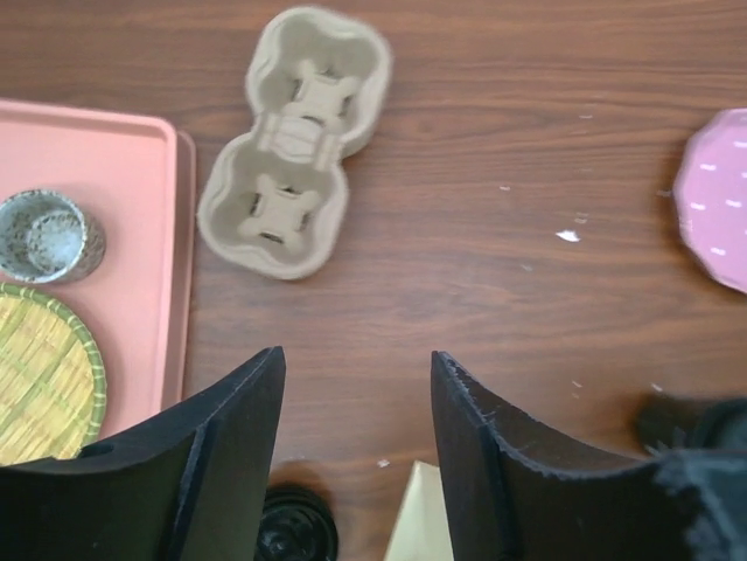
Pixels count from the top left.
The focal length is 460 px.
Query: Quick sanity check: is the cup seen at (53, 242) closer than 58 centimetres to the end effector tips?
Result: Yes
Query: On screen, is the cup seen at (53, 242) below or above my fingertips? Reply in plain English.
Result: The cup seen at (53, 242) appears above the fingertips in the image.
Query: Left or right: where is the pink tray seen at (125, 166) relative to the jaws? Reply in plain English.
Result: Relative to the gripper, the pink tray seen at (125, 166) is on the left.
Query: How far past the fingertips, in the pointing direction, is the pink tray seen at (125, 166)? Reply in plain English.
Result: The axial distance from the jaws to the pink tray seen at (125, 166) is 26.0 centimetres.
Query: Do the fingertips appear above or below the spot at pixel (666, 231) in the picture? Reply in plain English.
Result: The fingertips appear below the spot at pixel (666, 231) in the picture.
